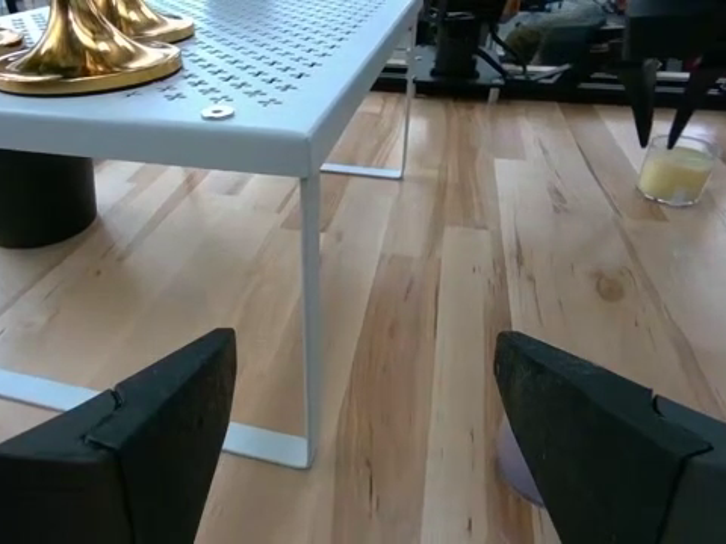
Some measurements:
(1) What lateral offset do the fingertips have to make up to be aligned with the gold bases @ (70, 44) in inches? No need to be exact. Answer in JSON. Use signs: + is right.
Solution: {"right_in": -4}
(2) Project the fingertip-to-gold bases @ (70, 44) vector onto the approach axis: how long is it in inches? No need to be exact. Answer in JSON.
Solution: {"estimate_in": 3}
